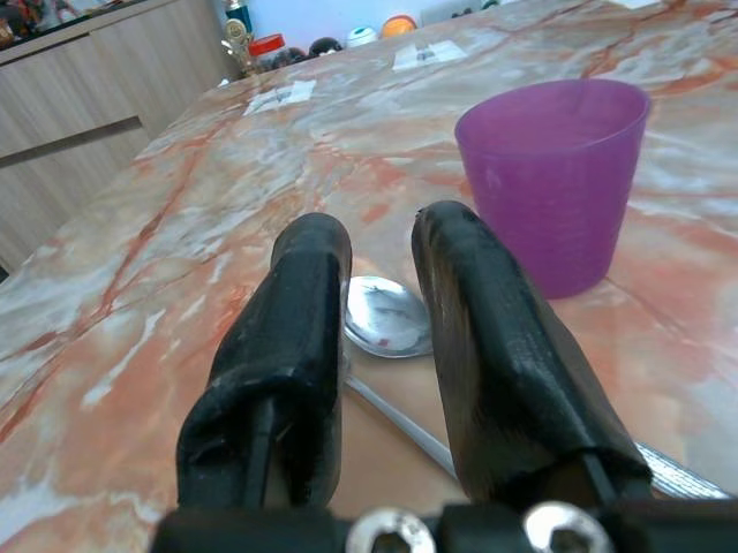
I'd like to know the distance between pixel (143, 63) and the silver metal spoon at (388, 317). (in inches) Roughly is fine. 39 in.
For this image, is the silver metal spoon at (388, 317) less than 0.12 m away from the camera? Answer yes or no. No.
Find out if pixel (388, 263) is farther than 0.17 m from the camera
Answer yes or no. Yes.
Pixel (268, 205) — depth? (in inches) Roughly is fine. 16 in.
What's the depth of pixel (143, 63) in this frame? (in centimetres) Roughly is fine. 95 cm.
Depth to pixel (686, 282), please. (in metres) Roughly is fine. 0.21 m.
